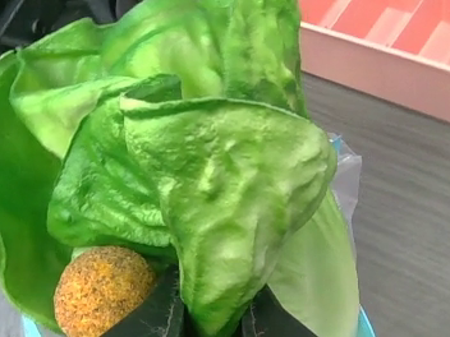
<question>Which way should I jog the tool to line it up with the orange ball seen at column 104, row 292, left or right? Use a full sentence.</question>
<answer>To center on the orange ball seen at column 104, row 292, the arm must translate left.</answer>
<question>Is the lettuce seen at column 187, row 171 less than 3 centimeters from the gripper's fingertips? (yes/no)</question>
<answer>no</answer>
